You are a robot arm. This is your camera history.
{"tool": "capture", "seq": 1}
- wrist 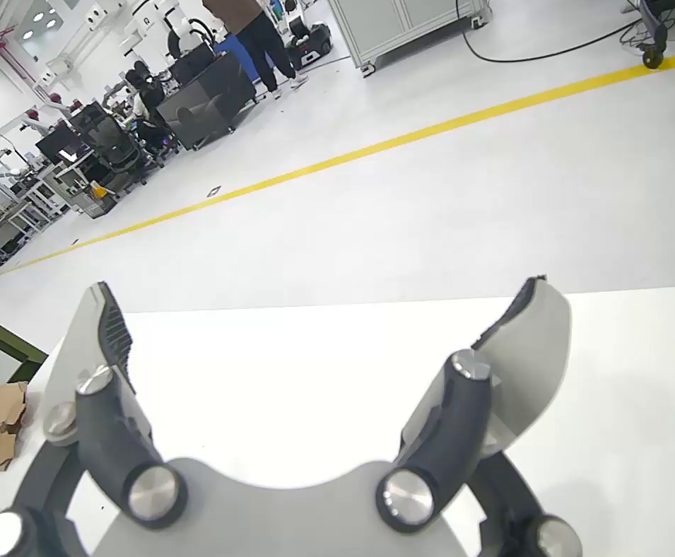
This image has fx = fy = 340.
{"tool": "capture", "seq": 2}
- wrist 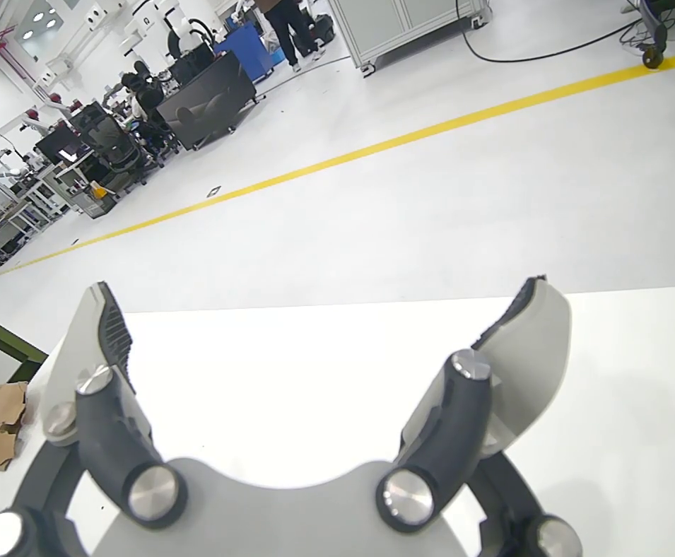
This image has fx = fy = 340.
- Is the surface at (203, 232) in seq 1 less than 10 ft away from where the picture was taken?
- Yes
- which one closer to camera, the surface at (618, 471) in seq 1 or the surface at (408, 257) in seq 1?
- The surface at (618, 471) in seq 1
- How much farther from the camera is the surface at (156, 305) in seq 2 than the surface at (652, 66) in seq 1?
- 1.8 ft
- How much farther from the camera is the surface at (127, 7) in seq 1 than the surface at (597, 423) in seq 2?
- 11.7 ft
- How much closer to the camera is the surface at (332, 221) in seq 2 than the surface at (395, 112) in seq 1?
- 1.5 ft
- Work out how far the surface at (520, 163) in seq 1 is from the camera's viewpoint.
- Roughly 4.2 ft
